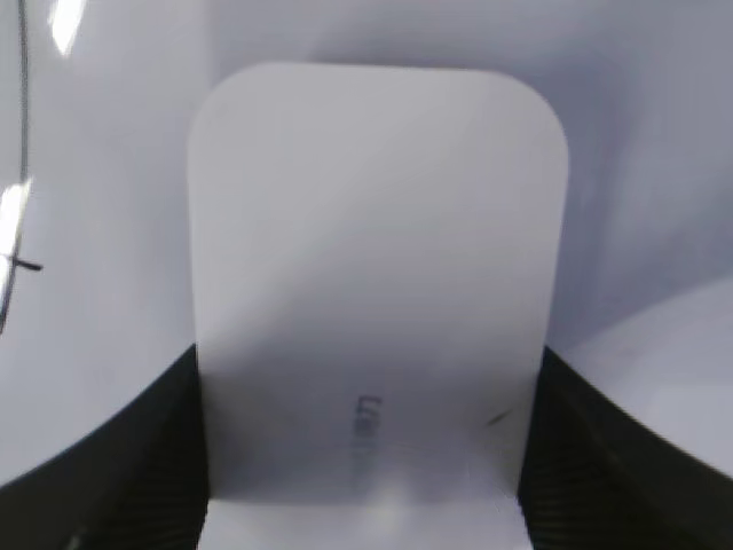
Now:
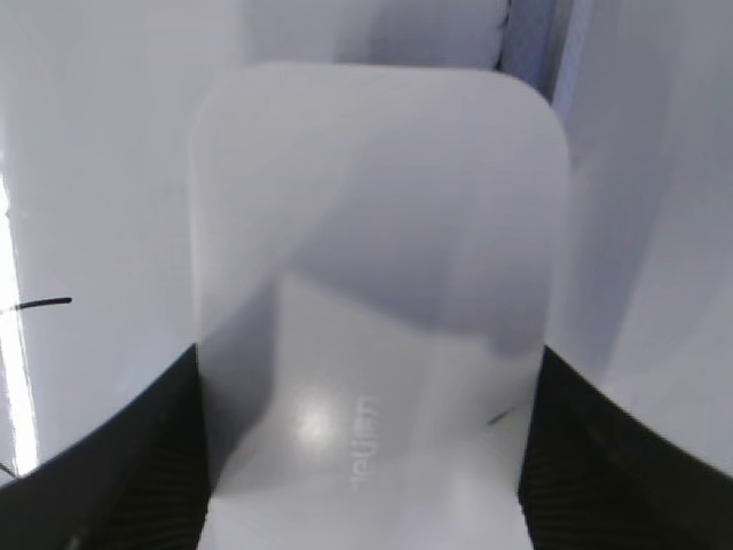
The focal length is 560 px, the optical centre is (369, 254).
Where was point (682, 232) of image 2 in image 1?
out of view
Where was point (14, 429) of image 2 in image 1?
out of view
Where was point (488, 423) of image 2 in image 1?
moved
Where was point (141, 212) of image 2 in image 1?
out of view
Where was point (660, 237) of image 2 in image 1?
out of view
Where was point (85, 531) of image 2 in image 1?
on the gripper
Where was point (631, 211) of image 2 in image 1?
out of view
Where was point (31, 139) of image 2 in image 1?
out of view
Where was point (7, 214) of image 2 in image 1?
out of view
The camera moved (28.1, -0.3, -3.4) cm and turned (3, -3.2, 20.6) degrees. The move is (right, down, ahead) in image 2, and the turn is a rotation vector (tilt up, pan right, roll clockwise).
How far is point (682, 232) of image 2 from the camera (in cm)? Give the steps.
Match in image 1: out of view, so can't triangulate
Estimated depth ≈ 15.0 cm
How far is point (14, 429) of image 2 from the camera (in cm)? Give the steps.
Match in image 1: out of view, so can't triangulate
Estimated depth ≈ 17.0 cm
